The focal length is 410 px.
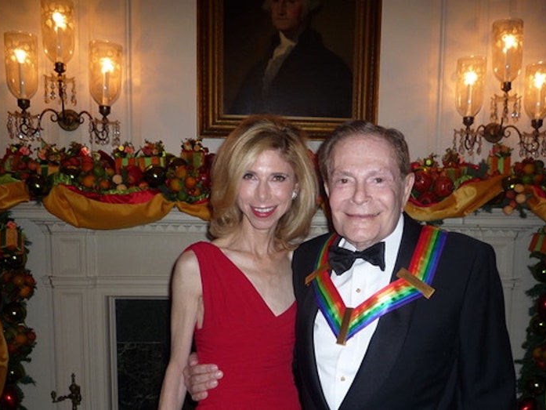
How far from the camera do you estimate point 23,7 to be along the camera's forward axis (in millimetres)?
3464

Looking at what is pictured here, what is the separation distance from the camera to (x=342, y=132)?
140 centimetres

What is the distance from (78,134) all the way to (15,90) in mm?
558

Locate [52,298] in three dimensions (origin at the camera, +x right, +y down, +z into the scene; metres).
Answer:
(-1.83, 0.78, 3.60)

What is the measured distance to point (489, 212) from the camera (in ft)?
10.3

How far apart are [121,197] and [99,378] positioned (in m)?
1.73

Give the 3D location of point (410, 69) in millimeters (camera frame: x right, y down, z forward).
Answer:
(1180, -1158, 3435)

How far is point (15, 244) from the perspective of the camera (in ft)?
10.6

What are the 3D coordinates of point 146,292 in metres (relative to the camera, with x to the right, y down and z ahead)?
(-1.06, 0.74, 3.58)

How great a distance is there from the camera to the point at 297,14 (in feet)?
11.1

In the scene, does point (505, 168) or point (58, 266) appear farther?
point (58, 266)

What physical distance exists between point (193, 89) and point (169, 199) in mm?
1027

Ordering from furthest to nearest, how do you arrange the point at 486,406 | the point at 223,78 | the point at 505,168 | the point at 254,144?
the point at 223,78, the point at 505,168, the point at 254,144, the point at 486,406

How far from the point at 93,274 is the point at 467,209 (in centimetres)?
302

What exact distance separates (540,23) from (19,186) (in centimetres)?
430

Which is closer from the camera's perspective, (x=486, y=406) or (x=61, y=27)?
(x=486, y=406)

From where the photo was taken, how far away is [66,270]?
11.6 ft

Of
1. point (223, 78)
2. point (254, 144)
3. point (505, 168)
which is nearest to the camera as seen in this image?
point (254, 144)

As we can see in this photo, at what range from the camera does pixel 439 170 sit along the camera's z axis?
2.99 metres

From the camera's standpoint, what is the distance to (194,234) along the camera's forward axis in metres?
3.49

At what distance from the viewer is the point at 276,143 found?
5.66ft

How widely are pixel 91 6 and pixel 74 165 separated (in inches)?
54.6

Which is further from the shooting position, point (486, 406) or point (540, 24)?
point (540, 24)
